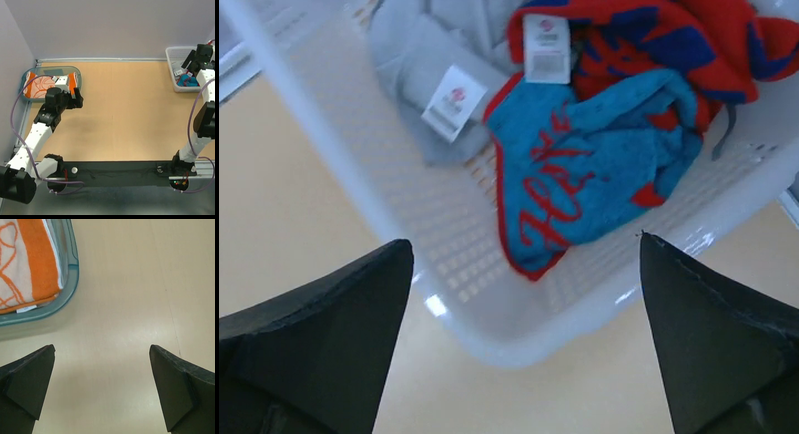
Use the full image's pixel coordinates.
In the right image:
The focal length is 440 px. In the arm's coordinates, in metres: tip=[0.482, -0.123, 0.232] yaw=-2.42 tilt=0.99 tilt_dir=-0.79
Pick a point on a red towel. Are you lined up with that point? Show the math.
Red towel: pixel (682, 21)
Where the gripper would land, going straight down: (558, 245)
Error right in the image ≈ 0.080 m
Error up in the image ≈ 0.128 m
Image right, in the arm's axes = (cos(yaw), sin(yaw)) = (cos(-2.42), sin(-2.42)) = (-0.751, -0.661)
Image up, in the arm's axes = (-sin(yaw), cos(yaw)) = (0.661, -0.751)
Move = error right × image right + error up × image up = 0.080 × (-0.751, -0.661) + 0.128 × (0.661, -0.751) = (0.025, -0.149) m
Target = tip + move = (0.482, -0.123) + (0.025, -0.149) = (0.507, -0.272) m
Length of the move = √(0.025² + (-0.149)²) = 0.151 m
Lined up (within 0.02 m)? 0.151 ≥ 0.02, so no
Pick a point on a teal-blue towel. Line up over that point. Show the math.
Teal-blue towel: pixel (594, 165)
Where the gripper would land, going straight down: (558, 245)
Error right in the image ≈ 0.027 m
Error up in the image ≈ 0.055 m
Image right, in the arm's axes = (cos(yaw), sin(yaw)) = (cos(-2.42), sin(-2.42)) = (-0.751, -0.661)
Image up, in the arm's axes = (-sin(yaw), cos(yaw)) = (0.661, -0.751)
Move = error right × image right + error up × image up = 0.027 × (-0.751, -0.661) + 0.055 × (0.661, -0.751) = (0.016, -0.059) m
Target = tip + move = (0.482, -0.123) + (0.016, -0.059) = (0.498, -0.182) m
Length of the move = √(0.016² + (-0.059)²) = 0.061 m
Lined up before moving (within 0.02 m)? 0.061 ≥ 0.02, so no
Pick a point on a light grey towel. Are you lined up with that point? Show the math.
Light grey towel: pixel (462, 1)
Where the gripper would land, going straight down: (558, 245)
Error right in the image ≈ -0.063 m
Error up in the image ≈ 0.174 m
Image right, in the arm's axes = (cos(yaw), sin(yaw)) = (cos(-2.42), sin(-2.42)) = (-0.751, -0.661)
Image up, in the arm's axes = (-sin(yaw), cos(yaw)) = (0.661, -0.751)
Move = error right × image right + error up × image up = -0.063 × (-0.751, -0.661) + 0.174 × (0.661, -0.751) = (0.162, -0.089) m
Target = tip + move = (0.482, -0.123) + (0.162, -0.089) = (0.644, -0.212) m
Length of the move = √(0.162² + (-0.089)²) = 0.185 m
Lined up (within 0.02 m)? 0.185 ≥ 0.02, so no
